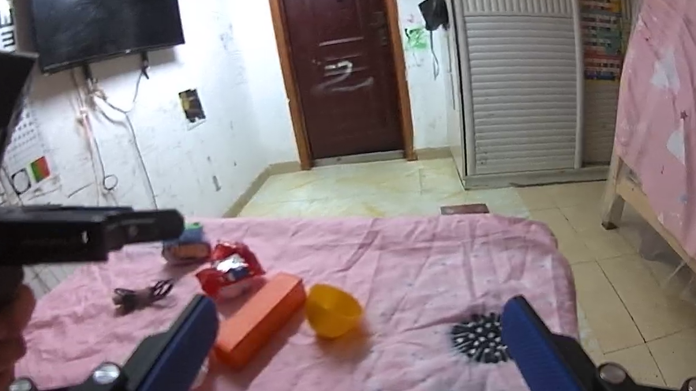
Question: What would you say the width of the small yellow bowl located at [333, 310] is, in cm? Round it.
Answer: about 4 cm

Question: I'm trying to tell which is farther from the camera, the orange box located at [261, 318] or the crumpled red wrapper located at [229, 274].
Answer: the crumpled red wrapper

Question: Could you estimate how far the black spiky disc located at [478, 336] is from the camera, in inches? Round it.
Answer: about 9 in

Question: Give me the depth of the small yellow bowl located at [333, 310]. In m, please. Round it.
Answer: about 0.25 m

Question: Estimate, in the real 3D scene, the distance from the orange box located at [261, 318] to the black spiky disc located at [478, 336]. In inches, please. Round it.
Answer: about 6 in

